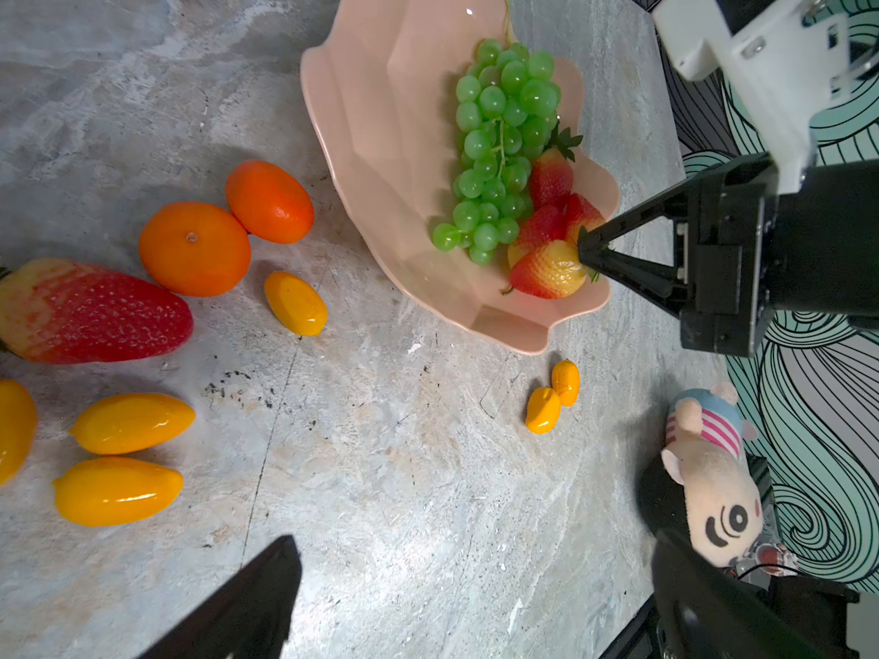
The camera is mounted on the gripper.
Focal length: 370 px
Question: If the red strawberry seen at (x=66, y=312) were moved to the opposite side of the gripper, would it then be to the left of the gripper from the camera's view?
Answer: no

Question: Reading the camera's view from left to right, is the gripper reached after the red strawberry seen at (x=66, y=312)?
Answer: yes

